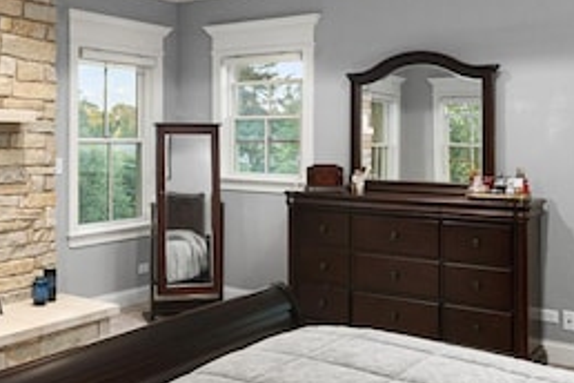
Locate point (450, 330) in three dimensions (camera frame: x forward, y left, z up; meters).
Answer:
(4.59, -0.91, -0.79)

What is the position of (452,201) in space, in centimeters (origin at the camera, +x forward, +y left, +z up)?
(464, -94, -5)

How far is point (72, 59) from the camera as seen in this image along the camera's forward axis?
17.1 feet

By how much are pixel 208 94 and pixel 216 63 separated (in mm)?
263

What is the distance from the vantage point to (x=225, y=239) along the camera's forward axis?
6.13 metres

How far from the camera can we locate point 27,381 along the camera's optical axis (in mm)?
1905

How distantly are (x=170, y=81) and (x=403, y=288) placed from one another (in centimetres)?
267

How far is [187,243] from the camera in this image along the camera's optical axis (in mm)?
5642

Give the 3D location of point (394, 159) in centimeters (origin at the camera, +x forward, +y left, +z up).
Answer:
(522, -69, 22)

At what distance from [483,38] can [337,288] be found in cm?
182

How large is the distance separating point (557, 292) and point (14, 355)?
3183 mm

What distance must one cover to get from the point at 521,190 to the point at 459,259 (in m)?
0.53

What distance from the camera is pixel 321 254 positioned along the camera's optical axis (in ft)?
16.3

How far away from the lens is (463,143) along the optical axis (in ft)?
16.4

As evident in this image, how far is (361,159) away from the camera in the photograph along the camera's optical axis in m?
5.39

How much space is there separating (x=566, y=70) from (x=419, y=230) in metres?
1.26

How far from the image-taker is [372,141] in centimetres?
537

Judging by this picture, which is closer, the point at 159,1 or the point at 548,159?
the point at 548,159

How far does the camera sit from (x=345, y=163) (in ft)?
18.0

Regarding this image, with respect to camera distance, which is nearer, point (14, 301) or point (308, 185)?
point (14, 301)

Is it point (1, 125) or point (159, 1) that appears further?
point (159, 1)
